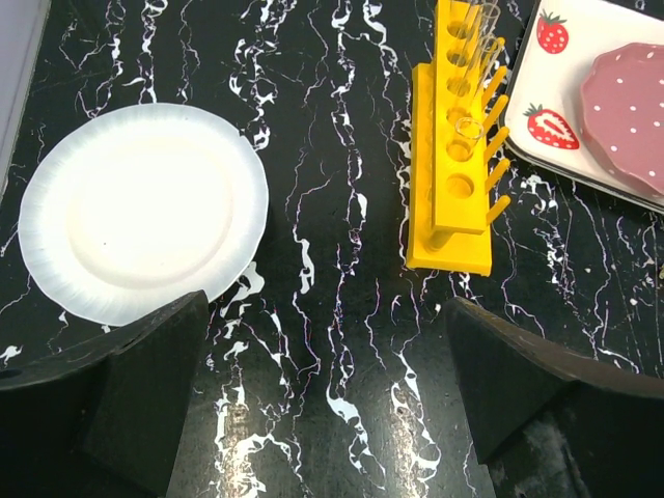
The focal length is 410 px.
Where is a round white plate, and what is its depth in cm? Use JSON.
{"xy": [143, 208], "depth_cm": 37.2}
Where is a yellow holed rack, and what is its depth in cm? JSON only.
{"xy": [452, 217], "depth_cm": 29.8}
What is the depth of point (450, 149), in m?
0.32
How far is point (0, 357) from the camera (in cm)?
33.5
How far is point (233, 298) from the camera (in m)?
0.36
